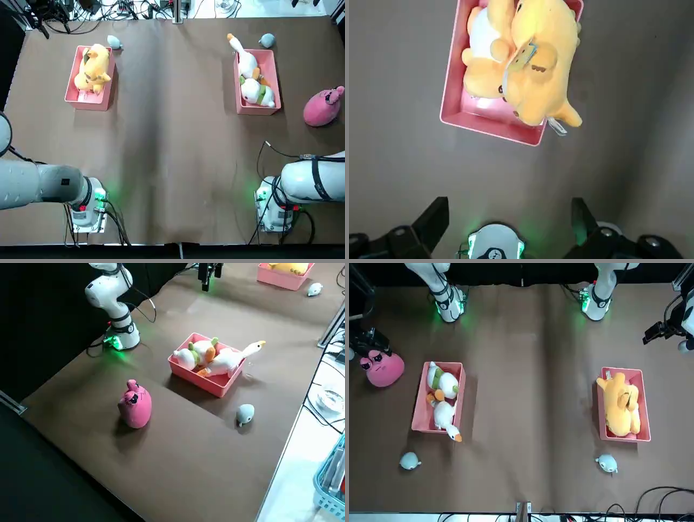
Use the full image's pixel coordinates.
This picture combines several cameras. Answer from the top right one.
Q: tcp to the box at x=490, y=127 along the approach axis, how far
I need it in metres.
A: The box at x=490, y=127 lies ahead of the gripper tips, along the gripper axis, by 0.375 metres.
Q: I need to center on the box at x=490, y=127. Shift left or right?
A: From the hand's current position, the box at x=490, y=127 is to the left.
